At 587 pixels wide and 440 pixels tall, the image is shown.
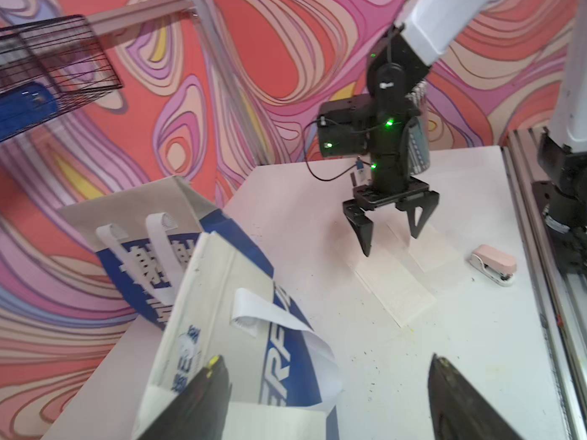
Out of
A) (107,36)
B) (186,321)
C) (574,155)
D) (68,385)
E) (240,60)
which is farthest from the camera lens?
(240,60)

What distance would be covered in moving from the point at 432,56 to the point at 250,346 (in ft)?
1.122

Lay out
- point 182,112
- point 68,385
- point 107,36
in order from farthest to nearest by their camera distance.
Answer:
point 182,112 → point 107,36 → point 68,385

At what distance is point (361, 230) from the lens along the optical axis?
0.423m

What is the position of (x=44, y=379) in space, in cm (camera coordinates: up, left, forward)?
(-24.6, 40.5, 52.5)

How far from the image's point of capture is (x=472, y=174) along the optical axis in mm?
577

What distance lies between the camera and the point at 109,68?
606mm

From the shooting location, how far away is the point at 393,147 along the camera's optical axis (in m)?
0.374

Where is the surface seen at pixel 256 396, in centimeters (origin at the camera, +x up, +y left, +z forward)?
(-12.7, 2.7, 22.6)

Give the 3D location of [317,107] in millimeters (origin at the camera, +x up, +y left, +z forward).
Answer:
(302, -72, 803)

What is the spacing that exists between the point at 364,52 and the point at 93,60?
0.562 meters

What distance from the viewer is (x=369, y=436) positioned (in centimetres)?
33.1

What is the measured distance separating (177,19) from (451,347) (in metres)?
0.879

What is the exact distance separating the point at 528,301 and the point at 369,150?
0.298 metres

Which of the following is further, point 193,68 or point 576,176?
point 193,68

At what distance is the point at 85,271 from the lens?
22.82 inches

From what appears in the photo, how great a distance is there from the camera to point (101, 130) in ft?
1.968

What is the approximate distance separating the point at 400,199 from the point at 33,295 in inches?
23.93

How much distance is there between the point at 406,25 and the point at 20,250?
2.110 ft

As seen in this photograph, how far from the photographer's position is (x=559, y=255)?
38.1 centimetres

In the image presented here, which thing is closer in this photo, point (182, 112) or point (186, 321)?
point (186, 321)

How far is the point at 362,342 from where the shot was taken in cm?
41.2

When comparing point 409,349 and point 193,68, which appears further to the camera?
point 193,68
